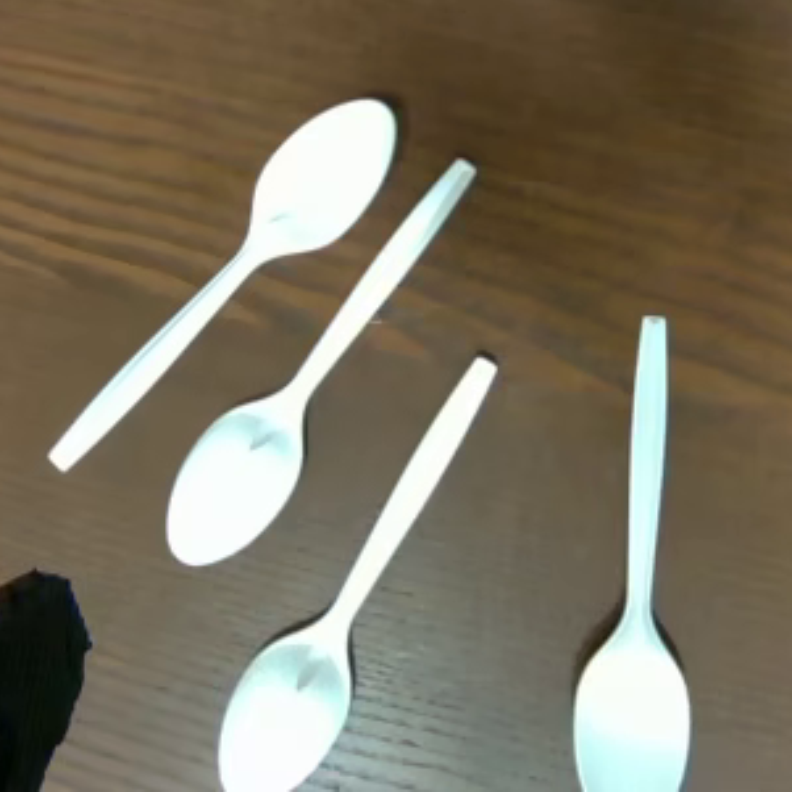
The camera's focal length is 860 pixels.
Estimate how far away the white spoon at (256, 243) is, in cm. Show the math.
Actual size ≈ 16.7 cm
Endpoints: (50, 450), (389, 111)
Size in the image = √((389 - 50)² + (450 - 111)²) = 479 px
Distance from the camera = focal length · actual size / size in the image = 860 · 16.7 / 479 = 30.0 cm
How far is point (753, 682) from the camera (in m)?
0.286
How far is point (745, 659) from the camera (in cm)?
28.6
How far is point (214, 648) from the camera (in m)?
0.289
